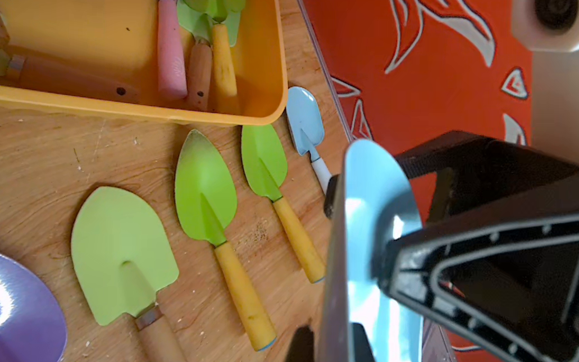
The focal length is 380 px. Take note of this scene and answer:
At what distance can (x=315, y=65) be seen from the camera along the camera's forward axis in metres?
0.587

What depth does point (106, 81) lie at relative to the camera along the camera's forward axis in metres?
0.318

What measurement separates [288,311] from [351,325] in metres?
0.404

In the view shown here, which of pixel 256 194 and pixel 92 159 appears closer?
pixel 92 159

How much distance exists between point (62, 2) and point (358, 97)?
47.4 cm

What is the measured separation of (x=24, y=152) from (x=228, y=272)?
198mm

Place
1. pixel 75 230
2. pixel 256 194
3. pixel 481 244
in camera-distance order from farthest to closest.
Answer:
pixel 256 194, pixel 75 230, pixel 481 244

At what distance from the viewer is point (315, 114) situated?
21.18 inches

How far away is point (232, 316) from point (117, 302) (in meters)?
0.121

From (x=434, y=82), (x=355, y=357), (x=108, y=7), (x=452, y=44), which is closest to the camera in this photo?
(x=355, y=357)

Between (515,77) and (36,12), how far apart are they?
0.568 m

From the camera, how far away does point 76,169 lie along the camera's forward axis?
0.325 m

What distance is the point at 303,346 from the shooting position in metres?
0.090

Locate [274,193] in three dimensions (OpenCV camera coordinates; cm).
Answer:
(-1.6, 1.1, 47.1)

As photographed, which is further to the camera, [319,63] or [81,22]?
[319,63]

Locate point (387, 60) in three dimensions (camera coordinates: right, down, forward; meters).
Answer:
(0.170, -0.194, 0.615)

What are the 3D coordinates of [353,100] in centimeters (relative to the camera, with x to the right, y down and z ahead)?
(12.2, -14.3, 68.4)

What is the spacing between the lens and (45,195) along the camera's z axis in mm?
308

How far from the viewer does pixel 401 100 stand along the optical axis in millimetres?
628

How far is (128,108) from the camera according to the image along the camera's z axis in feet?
0.940

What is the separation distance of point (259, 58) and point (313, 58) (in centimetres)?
17.8

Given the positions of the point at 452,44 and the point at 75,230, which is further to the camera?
the point at 452,44

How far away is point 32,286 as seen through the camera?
28.6 centimetres
